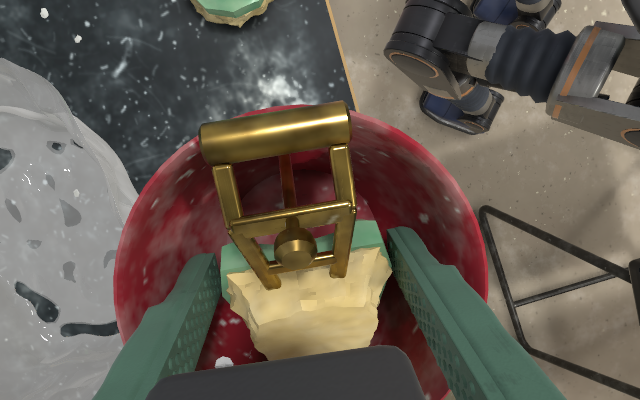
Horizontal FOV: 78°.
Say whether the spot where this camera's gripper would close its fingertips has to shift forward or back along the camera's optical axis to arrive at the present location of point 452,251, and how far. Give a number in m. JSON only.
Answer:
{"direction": "back", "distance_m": 0.022}

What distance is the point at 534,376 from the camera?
0.265 feet

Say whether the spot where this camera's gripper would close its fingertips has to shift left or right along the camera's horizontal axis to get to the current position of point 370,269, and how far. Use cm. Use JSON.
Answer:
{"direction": "right", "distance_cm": 2.4}

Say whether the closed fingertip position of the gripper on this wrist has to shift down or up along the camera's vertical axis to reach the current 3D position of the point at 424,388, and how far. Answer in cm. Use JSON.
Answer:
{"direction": "down", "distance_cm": 4.2}

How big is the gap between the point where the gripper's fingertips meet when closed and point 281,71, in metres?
0.141

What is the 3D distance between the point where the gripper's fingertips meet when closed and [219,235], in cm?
4.4

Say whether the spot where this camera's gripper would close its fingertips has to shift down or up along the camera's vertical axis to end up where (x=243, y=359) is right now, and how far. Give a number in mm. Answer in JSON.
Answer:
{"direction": "down", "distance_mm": 43}

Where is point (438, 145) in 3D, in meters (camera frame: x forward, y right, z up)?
(1.070, 0.319, 0.147)

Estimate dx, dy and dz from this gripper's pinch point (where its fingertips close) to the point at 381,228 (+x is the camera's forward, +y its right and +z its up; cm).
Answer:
(2.3, 3.6, 1.1)

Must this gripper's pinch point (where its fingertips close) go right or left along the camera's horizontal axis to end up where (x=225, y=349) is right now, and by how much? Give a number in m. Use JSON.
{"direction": "left", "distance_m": 0.033}

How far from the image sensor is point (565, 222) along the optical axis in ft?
3.655

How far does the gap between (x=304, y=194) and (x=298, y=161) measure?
1.8 cm

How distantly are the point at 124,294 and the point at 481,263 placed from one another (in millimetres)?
114

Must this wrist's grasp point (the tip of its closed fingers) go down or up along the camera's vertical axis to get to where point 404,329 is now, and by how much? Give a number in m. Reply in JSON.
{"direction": "down", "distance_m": 0.030}

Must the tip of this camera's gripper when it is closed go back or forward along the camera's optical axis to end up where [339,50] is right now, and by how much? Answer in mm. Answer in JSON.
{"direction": "forward", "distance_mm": 89}

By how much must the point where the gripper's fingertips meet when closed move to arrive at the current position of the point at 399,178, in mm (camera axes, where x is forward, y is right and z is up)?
(-11, 38, 33)

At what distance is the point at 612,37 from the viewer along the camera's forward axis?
19.67 inches

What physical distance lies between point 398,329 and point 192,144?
0.371ft

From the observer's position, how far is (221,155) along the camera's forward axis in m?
0.108

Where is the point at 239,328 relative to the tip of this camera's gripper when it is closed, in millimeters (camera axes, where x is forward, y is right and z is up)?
(13, -29, -34)
